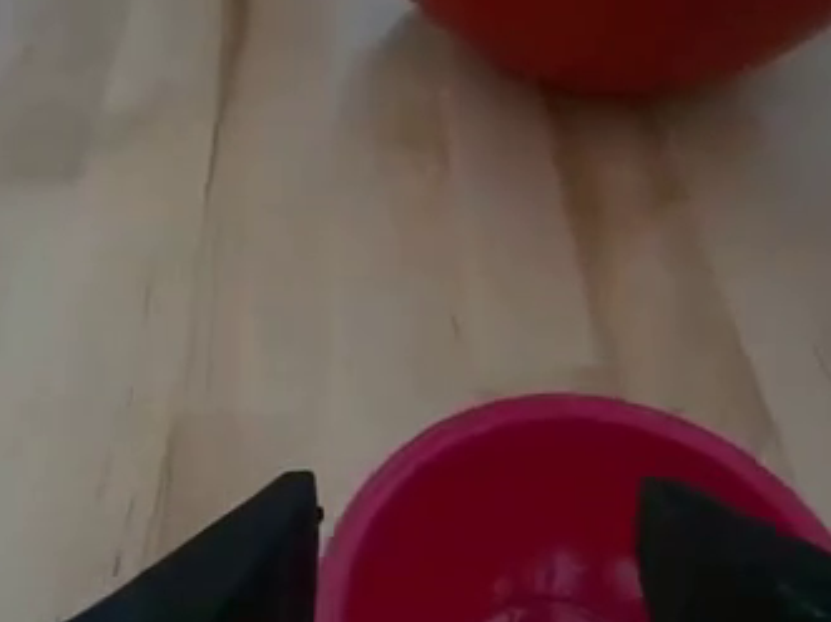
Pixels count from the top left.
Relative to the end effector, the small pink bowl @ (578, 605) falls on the right.
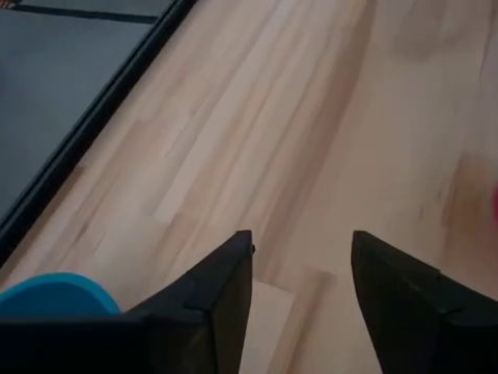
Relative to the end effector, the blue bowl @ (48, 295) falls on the left.
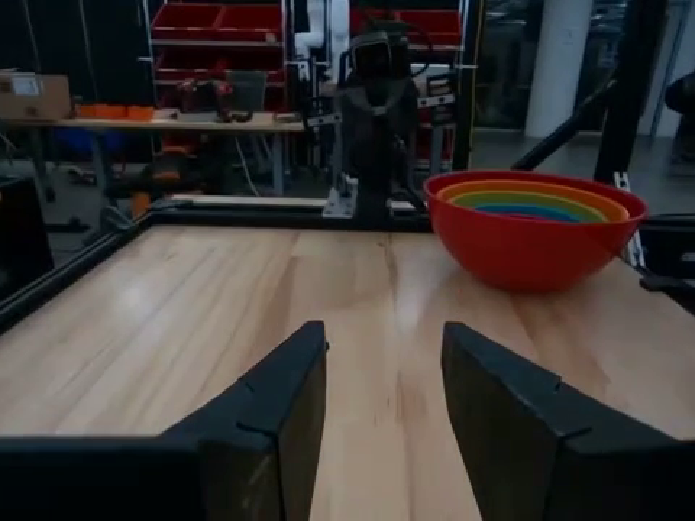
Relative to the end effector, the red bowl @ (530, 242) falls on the right.
